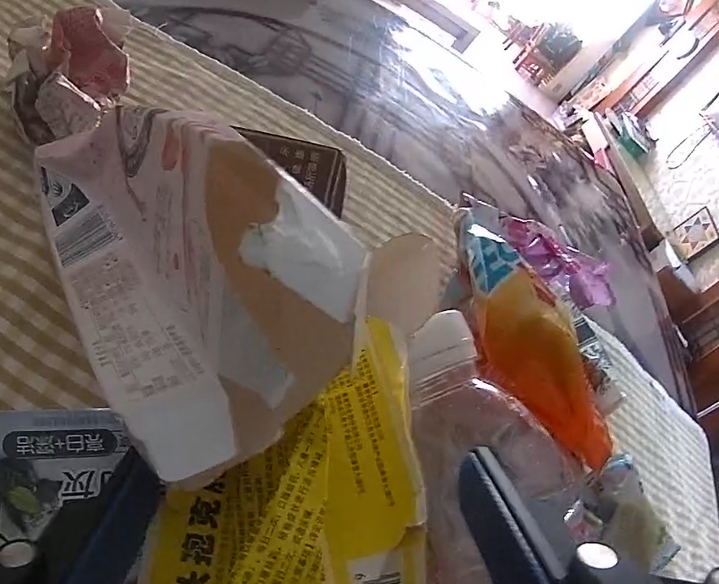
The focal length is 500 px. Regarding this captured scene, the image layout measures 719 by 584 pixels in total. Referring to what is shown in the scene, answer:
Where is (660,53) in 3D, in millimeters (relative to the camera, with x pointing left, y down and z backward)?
(-2652, -2102, -3395)

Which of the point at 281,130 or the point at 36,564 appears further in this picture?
the point at 281,130

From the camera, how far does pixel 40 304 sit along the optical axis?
0.15 meters

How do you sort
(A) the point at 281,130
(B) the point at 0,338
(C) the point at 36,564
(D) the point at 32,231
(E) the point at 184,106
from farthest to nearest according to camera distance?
(A) the point at 281,130, (E) the point at 184,106, (D) the point at 32,231, (B) the point at 0,338, (C) the point at 36,564

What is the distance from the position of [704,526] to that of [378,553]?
42.0 centimetres

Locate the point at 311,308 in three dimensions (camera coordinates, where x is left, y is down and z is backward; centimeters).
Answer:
(0.9, 0.3, -9.0)

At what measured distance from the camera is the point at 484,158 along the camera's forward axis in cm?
45.3

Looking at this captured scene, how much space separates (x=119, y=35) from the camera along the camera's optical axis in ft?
0.66

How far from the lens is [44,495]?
0.09 m

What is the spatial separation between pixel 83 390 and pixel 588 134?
400.2cm

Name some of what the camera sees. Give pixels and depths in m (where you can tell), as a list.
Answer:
- torn pink carton (180,287)
- flattened yellow box (285,578): 0.092 m

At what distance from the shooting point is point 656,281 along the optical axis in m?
0.59

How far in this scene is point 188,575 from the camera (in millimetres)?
93

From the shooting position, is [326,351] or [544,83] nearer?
[326,351]

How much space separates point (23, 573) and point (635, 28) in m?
5.37

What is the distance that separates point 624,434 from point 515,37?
5125 mm

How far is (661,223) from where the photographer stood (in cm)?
259.8

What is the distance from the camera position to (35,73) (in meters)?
0.17
